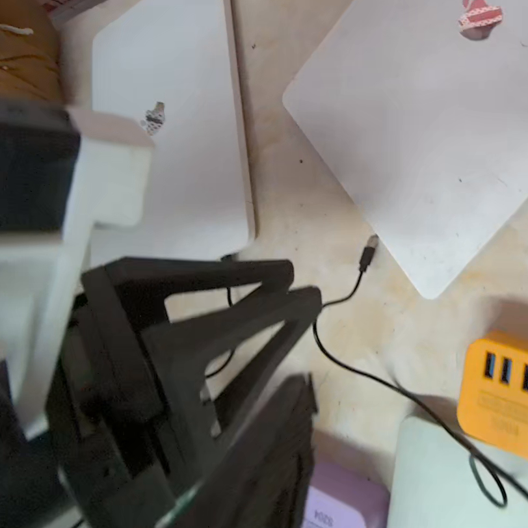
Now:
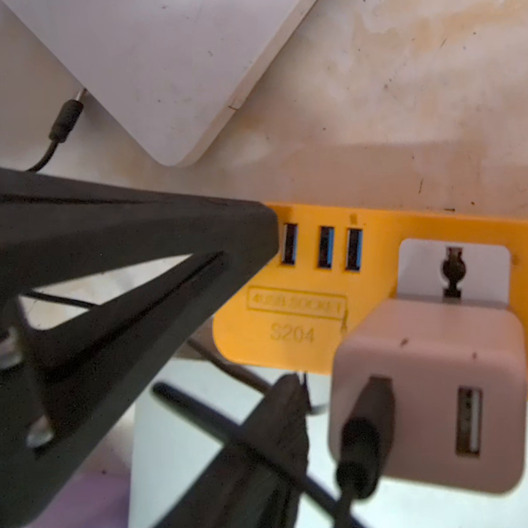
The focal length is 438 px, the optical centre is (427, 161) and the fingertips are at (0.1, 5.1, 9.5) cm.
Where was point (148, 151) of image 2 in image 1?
[416, 287]
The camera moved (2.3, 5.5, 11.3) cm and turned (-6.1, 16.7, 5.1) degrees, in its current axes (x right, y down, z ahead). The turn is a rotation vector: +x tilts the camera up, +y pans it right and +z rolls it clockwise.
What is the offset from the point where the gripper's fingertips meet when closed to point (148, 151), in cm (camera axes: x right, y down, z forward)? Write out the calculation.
In image 1: (416, 287)
Lens distortion: small
Without the rotation = (416, 287) rotated by (6.1, -16.7, -5.1) degrees = (295, 249)
Shift in x = 295 − 148 = 147 px
Pixels from centre = 295 − 427 = -132 px
Depth = (focal length × move right − pixels from centre × move ahead) / shift = (438 × 2.3 − (-132) × 11.3) / 147 = (1007.4 − (-1491.6)) / 147 = 2499 / 147 = 17.0 cm
Right of the camera = (x − centre x) × depth / focal length = (148 − 427) × 17.0 / 438 = -10.8 cm
Down from the camera = (y − centre y) × depth / focal length = (151 − 161) × 17.0 / 438 = -0.4 cm
From the fingertips = (right, down, depth) − fingertips = (-10.8, -0.4, 17.0) − (0.1, 5.1, 9.5) = (-10.9, -5.5, 7.5) cm
Would closing now pinch that exact spot? no
